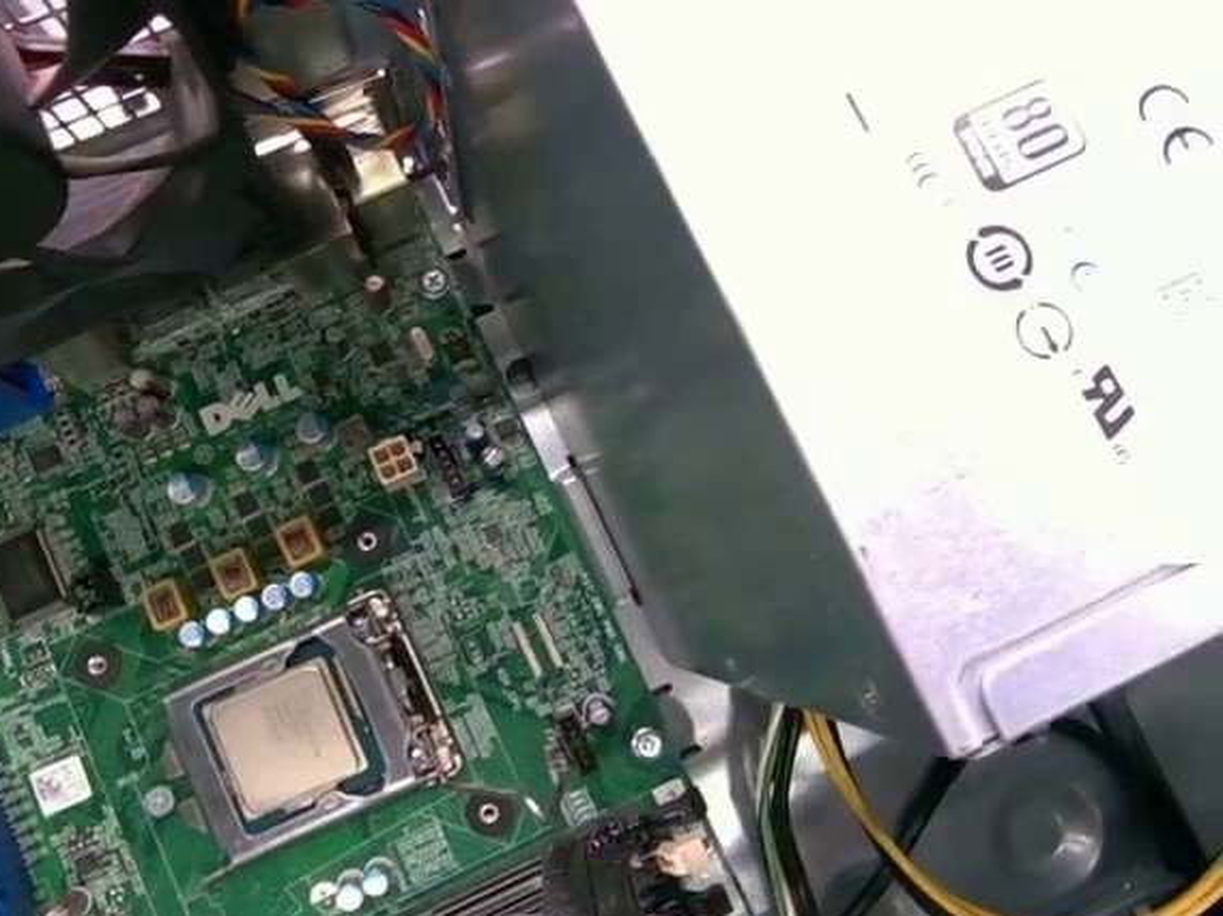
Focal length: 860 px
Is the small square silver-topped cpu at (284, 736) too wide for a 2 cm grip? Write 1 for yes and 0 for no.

1

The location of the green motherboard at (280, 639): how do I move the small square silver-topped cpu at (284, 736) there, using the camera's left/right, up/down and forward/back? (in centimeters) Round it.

Left: 0 cm, up: 2 cm, forward: 0 cm.

